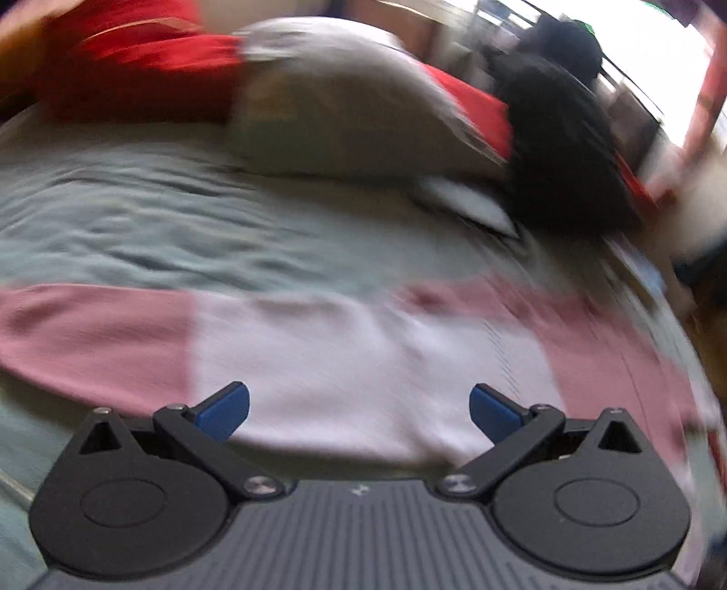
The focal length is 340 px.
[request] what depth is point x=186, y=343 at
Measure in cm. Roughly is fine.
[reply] 22cm
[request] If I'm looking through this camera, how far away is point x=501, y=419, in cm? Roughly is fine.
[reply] 11cm
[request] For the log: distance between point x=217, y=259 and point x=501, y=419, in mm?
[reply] 276mm
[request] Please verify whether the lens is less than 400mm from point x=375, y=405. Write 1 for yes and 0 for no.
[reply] 1
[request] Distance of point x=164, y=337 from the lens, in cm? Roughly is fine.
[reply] 22cm
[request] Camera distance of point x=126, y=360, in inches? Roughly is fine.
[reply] 8in
